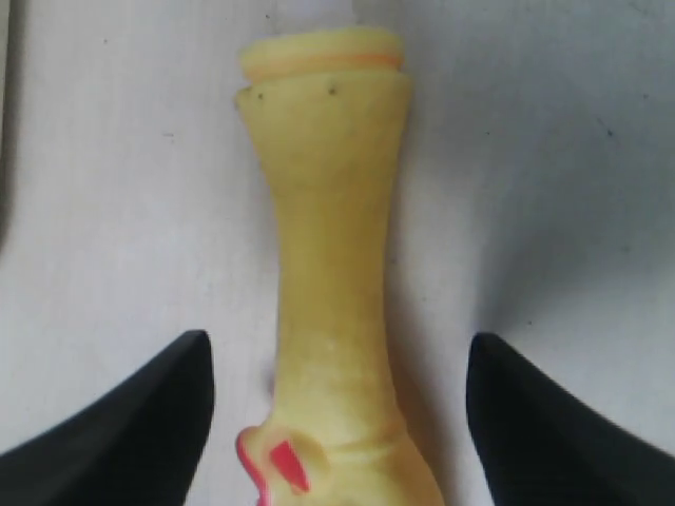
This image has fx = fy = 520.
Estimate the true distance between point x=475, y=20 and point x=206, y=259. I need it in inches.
3.8in.
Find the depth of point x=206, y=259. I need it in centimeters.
15.3cm.
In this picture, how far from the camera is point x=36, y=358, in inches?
6.7in.
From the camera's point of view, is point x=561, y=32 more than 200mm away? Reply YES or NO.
NO.
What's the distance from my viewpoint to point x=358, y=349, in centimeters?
11.5cm.
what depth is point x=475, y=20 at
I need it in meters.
0.129m.
